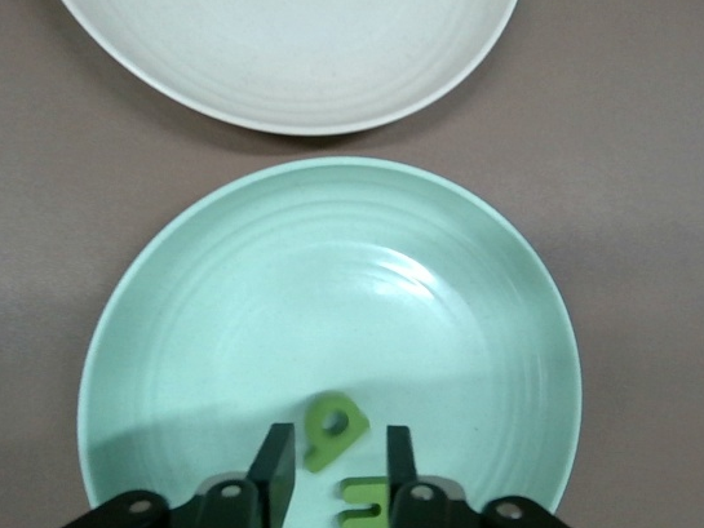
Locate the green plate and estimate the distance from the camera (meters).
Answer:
[328, 351], 0.214 meters

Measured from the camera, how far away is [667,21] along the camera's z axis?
0.25 m

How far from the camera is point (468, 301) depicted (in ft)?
0.73

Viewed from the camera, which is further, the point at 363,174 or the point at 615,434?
the point at 615,434

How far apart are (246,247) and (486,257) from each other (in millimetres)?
101

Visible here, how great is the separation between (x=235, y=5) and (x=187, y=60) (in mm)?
33

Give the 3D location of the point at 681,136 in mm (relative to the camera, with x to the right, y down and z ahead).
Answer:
(171, -66, 253)

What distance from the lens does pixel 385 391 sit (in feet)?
0.71

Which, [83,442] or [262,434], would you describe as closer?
[83,442]

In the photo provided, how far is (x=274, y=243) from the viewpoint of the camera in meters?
0.21

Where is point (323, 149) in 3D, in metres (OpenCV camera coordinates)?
(-0.012, -0.050, 0.222)

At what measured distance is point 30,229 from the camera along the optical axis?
0.661 feet

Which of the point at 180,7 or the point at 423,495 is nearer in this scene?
the point at 423,495

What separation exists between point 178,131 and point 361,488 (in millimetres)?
169

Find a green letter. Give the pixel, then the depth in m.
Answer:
(333, 431), 0.210 m

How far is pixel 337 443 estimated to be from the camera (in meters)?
0.21

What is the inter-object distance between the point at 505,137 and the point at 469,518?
177mm

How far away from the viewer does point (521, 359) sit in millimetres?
220

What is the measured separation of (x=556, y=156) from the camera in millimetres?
240
